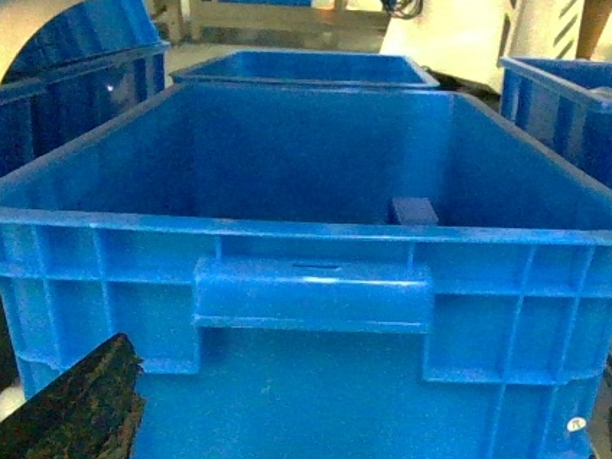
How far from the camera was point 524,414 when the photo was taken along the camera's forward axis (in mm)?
284

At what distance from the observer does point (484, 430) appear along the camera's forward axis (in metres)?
0.290

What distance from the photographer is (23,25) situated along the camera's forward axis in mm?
600

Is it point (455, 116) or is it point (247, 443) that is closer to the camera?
point (247, 443)

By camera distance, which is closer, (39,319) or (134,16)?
(39,319)

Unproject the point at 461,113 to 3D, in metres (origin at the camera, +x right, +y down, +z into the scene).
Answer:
(0.162, -0.121, 0.601)

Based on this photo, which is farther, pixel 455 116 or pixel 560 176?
pixel 455 116

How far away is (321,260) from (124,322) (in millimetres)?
96

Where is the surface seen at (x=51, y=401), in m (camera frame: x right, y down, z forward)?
(-0.035, 0.024, 0.082)

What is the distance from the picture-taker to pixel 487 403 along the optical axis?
28.2 cm

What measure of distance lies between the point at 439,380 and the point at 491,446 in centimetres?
5.1

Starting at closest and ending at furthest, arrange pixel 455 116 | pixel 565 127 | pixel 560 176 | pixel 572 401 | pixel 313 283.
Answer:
pixel 313 283, pixel 572 401, pixel 560 176, pixel 455 116, pixel 565 127

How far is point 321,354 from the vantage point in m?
0.274

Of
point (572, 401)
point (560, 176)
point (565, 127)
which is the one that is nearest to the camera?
point (572, 401)

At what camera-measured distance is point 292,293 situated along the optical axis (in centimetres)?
24.5

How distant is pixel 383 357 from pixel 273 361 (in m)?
0.052

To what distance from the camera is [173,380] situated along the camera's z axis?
28.4 centimetres

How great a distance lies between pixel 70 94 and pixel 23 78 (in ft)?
0.291

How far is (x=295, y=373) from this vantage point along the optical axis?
0.915ft

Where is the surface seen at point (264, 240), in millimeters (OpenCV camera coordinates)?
(-17, 5, 246)

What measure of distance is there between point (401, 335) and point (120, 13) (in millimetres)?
800

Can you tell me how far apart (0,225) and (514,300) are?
8.91 inches

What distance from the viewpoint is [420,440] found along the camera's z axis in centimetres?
29.5
